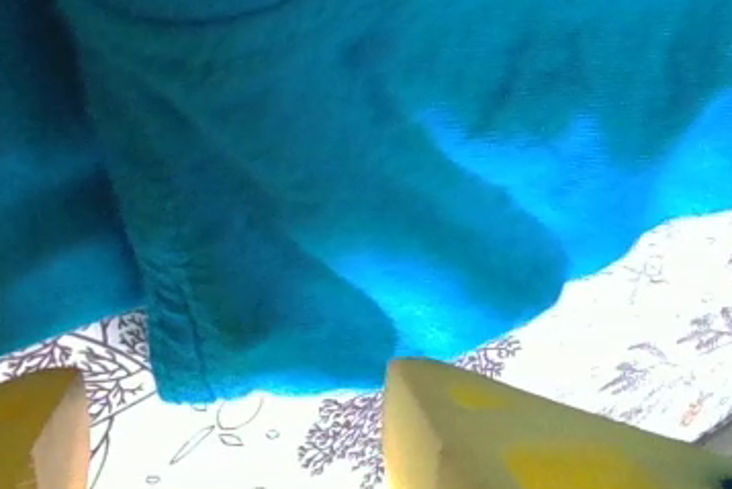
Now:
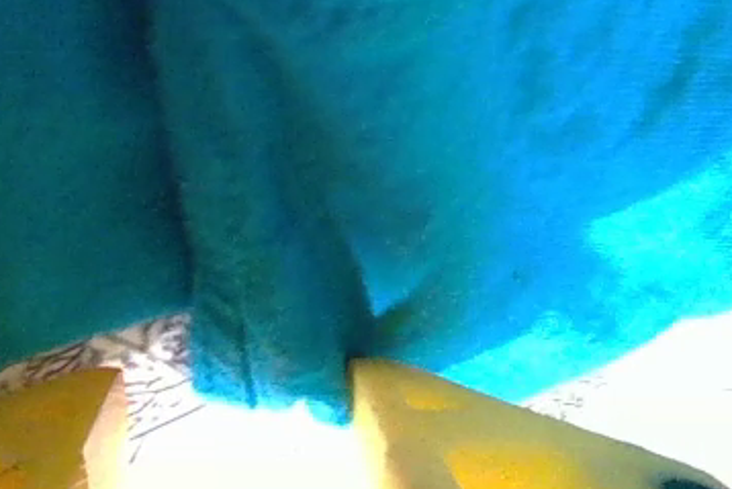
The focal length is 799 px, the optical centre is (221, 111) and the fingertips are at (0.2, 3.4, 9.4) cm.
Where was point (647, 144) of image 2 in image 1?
[487, 140]
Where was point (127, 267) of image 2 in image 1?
[86, 276]
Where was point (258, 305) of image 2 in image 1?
[193, 300]
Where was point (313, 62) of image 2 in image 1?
[199, 104]
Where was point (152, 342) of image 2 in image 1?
[110, 337]
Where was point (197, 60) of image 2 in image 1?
[118, 110]
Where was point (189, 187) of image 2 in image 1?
[127, 210]
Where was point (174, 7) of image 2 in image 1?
[95, 72]
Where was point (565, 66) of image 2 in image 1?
[401, 86]
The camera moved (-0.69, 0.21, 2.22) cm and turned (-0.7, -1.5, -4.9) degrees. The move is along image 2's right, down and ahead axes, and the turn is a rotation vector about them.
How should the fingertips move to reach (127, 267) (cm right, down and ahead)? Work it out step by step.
In image 1: (86, 276)
Lens distortion: small
With the camera's turn undone = (86, 276) rotated by (0.7, 1.5, 4.9) degrees = (95, 254)
Parallax in x = 95 - 127 = -32 px
Pixels from centre = 95 - 221 = -126 px
Depth = (focal length * move right - pixels from centre * move ahead) / parallax = (799 * (-0.69) - (-126) * 2.22) / (-32) = (-551.31 - (-279.72)) / (-32) = -271.59 / (-32) = 8.5 cm
Right of the camera = (x - centre x) * depth / focal length = (127 - 221) * 8.5 / 799 = -1.0 cm
Down from the camera = (y - centre y) * depth / focal length = (267 - 111) * 8.5 / 799 = 1.7 cm
From the fingertips = (right, down, depth) - fingertips = (-1.0, 1.7, 8.5) - (0.2, 3.4, 9.4) = (-1.2, -1.7, -0.9) cm
Would the fingertips close on that exact spot? no
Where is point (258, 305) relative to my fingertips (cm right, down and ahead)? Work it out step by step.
In image 1: (193, 300)
Lens distortion: small
With the camera's turn undone = (193, 300) rotated by (0.7, 1.5, 4.9) degrees = (198, 287)
Parallax in x = 198 - 258 = -60 px
Pixels from centre = 198 - 221 = -23 px
Depth = (focal length * move right - pixels from centre * move ahead) / parallax = (799 * (-0.69) - (-23) * 2.22) / (-60) = (-551.31 - (-51.06)) / (-60) = -500.25 / (-60) = 8.3 cm
Right of the camera = (x - centre x) * depth / focal length = (258 - 221) * 8.3 / 799 = 0.4 cm
Down from the camera = (y - centre y) * depth / focal length = (305 - 111) * 8.3 / 799 = 2.0 cm
From the fingertips = (right, down, depth) - fingertips = (0.4, 2.0, 8.3) - (0.2, 3.4, 9.4) = (0.2, -1.4, -1.1) cm
Would the fingertips close on that exact spot? maybe
